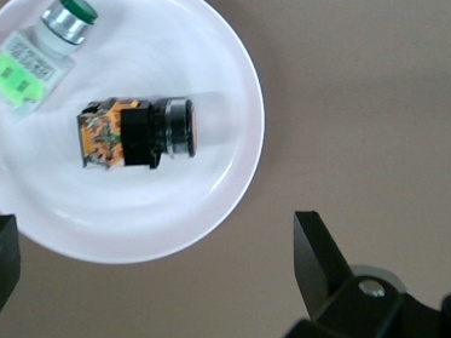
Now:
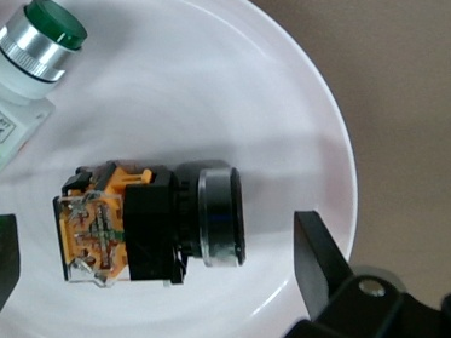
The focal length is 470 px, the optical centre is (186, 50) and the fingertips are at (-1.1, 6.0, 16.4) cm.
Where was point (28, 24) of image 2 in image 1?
[63, 8]
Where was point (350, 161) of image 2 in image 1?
[260, 104]
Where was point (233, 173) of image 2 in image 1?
[188, 102]
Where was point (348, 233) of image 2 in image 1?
[257, 147]
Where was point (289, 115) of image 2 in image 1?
[225, 71]
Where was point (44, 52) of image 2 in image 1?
[72, 25]
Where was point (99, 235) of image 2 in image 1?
[105, 138]
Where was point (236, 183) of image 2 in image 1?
[189, 108]
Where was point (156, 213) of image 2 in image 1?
[140, 123]
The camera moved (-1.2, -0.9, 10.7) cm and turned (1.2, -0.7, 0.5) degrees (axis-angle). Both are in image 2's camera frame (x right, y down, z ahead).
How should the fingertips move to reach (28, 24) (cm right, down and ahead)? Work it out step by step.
Same point in image 1: (63, 8)
Lens distortion: small
With the camera's turn undone = (63, 8) rotated by (-1.2, 0.7, -0.5) degrees = (69, 19)
Parallax in x = 69 - 28 = 41 px
Pixels from centre = 69 - 186 = -117 px
Depth = (focal length * move right - pixels from centre * move ahead) / parallax = (470 * (-1.2) - (-117) * 10.7) / 41 = (-564 - (-1251.9)) / 41 = 687.9 / 41 = 16.8 cm
Right of the camera = (x - centre x) * depth / focal length = (28 - 186) * 16.8 / 470 = -5.6 cm
Down from the camera = (y - centre y) * depth / focal length = (24 - 50) * 16.8 / 470 = -0.9 cm
From the fingertips = (right, down, depth) - fingertips = (-5.6, -0.9, 16.8) - (-1.1, 6.0, 16.4) = (-4.5, -6.9, 0.4) cm
Would closing now pinch that exact spot? no
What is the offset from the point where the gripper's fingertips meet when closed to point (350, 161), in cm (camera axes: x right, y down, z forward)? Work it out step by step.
Same point in image 1: (260, 104)
Lens distortion: small
With the camera's turn undone = (260, 104) rotated by (-1.2, 0.7, -0.5) degrees = (267, 113)
Parallax in x = 267 - 350 = -83 px
Pixels from centre = 267 - 186 = 81 px
Depth = (focal length * move right - pixels from centre * move ahead) / parallax = (470 * (-1.2) - 81 * 10.7) / (-83) = (-564 - 866.7) / (-83) = -1430.7 / (-83) = 17.2 cm
Right of the camera = (x - centre x) * depth / focal length = (350 - 186) * 17.2 / 470 = 6.0 cm
Down from the camera = (y - centre y) * depth / focal length = (161 - 50) * 17.2 / 470 = 4.1 cm
From the fingertips = (right, down, depth) - fingertips = (6.0, 4.1, 17.2) - (-1.1, 6.0, 16.4) = (7.1, -1.9, 0.8) cm
Would closing now pinch that exact spot? no
